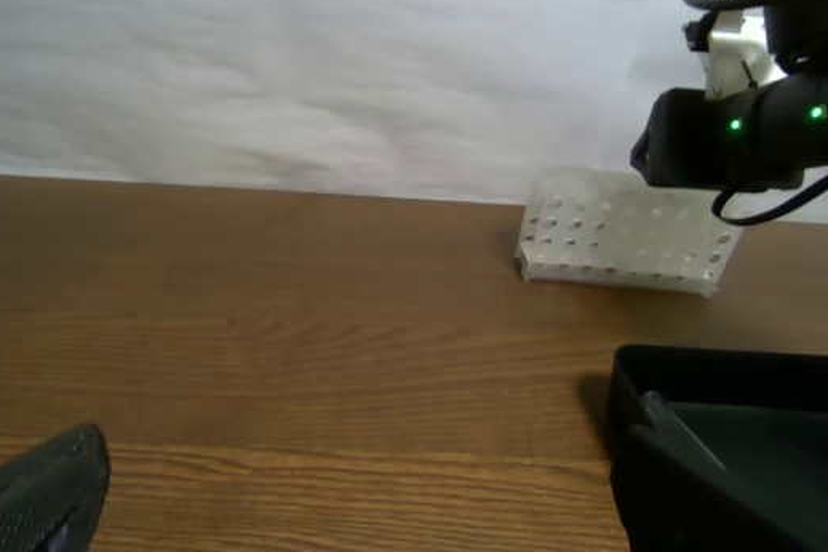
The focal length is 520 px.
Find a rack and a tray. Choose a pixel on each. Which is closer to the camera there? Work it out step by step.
Rack: pixel (624, 234), depth ~ 45.8 cm
Tray: pixel (752, 408), depth ~ 35.1 cm
Comparison: 35.1 < 45.8
Closer to the camera: tray
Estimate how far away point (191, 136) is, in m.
0.603
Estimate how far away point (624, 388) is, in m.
0.307
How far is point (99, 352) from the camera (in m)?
0.368
